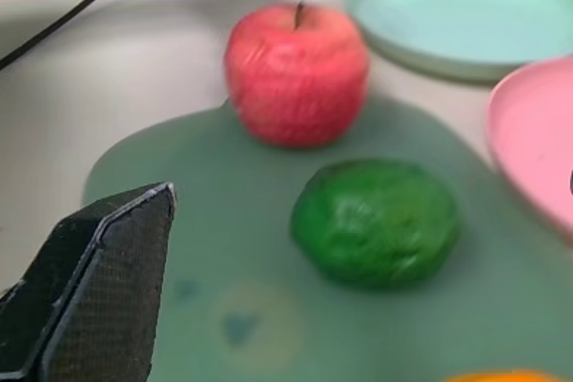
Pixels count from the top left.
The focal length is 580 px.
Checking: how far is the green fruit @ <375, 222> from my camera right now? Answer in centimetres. approx. 21.9 centimetres
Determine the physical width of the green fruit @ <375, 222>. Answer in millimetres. approx. 68 millimetres
